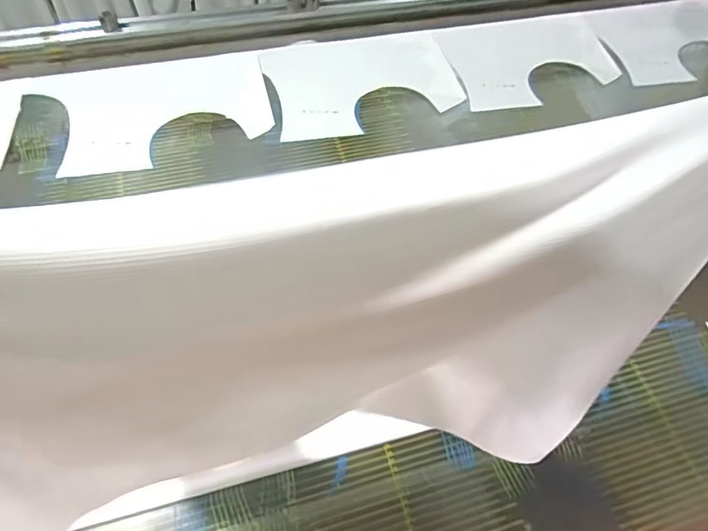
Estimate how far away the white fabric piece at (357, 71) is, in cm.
108.8
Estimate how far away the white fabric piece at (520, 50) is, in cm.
111.8
